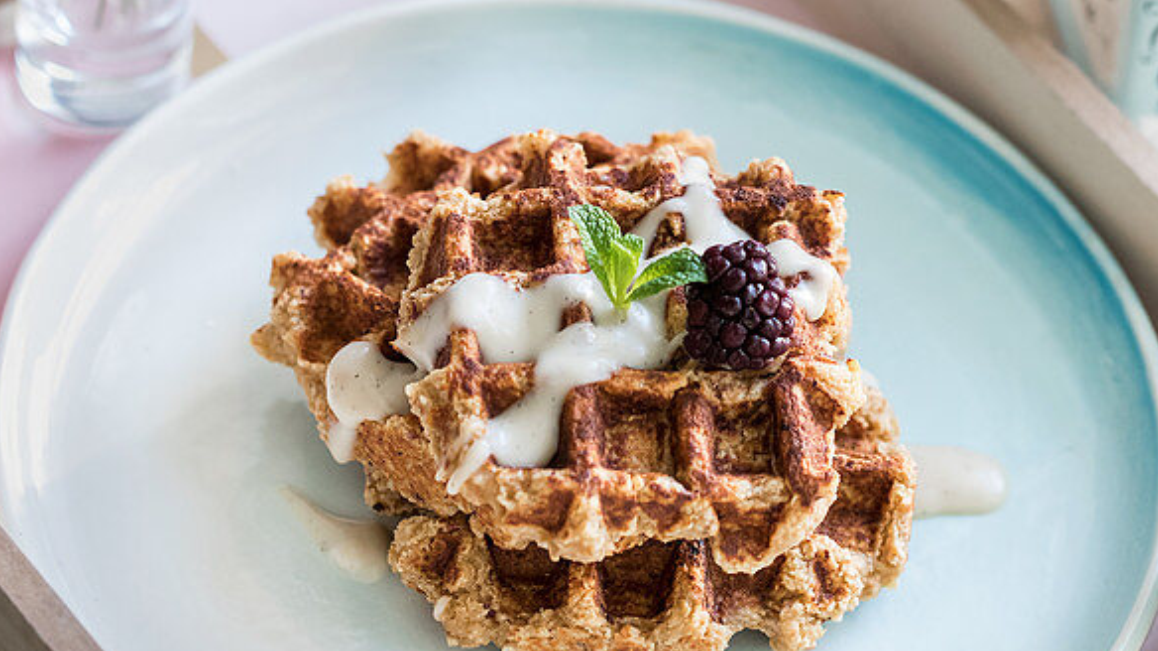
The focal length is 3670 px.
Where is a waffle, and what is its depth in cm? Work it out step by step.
Location: (605, 429)
Edge pixels: (282, 255), (831, 455)
Size in pixels = √((831 - 282)² + (455 - 255)²) = 584 px
Physical size ≈ 12.2 cm
Distance from the camera = focal length · physical size / size in pixels = 3670 · 12.2 / 584 = 76.7 cm
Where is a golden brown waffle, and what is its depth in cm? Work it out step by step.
Location: (671, 576)
Edge pixels: (439, 616), (907, 536)
Size in pixels = √((907 - 439)² + (616 - 536)²) = 475 px
Physical size ≈ 9.8 cm
Distance from the camera = focal length · physical size / size in pixels = 3670 · 9.8 / 475 = 75.7 cm
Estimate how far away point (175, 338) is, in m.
0.82
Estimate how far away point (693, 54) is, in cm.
89.1
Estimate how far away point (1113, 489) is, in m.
0.80
